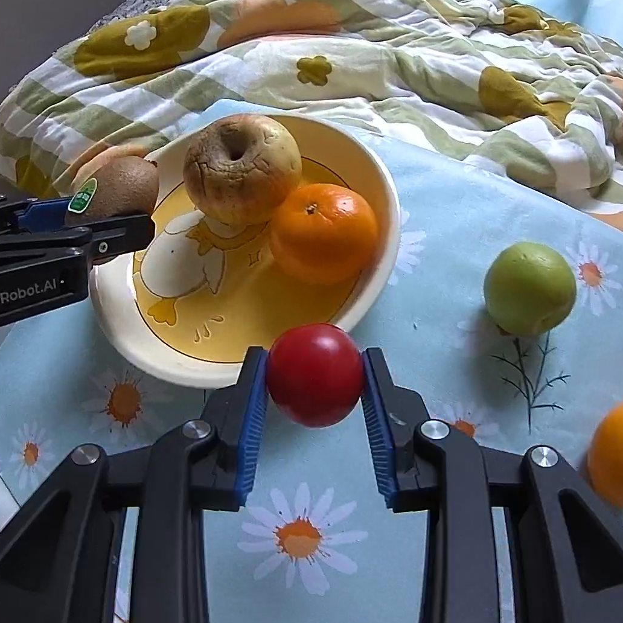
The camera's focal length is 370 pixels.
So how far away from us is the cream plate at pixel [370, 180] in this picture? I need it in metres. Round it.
0.22 m
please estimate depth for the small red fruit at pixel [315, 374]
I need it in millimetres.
105 mm
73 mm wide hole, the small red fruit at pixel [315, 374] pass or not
yes
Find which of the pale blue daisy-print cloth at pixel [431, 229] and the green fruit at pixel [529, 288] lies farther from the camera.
the pale blue daisy-print cloth
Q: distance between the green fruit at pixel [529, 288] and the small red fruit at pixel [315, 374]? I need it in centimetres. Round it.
12 cm
